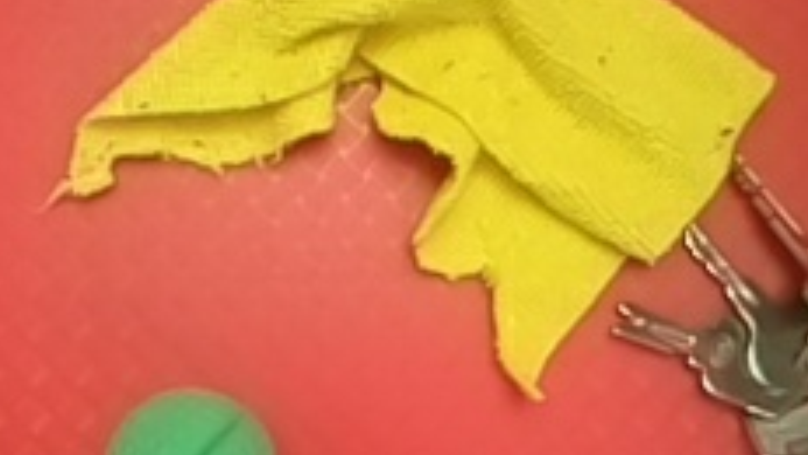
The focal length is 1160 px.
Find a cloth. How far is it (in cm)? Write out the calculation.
Pixel: (491, 82)
Edges: (196, 14), (686, 228)
Size in pixels = √((686 − 196)² + (228 − 14)²) = 535 px
Actual size ≈ 13.8 cm
Depth = focal length × actual size ÷ size in pixels = 1160 × 13.8 ÷ 535 = 29.9 cm
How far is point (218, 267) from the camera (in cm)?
30.2
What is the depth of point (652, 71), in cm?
29.9
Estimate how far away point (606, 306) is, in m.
0.301
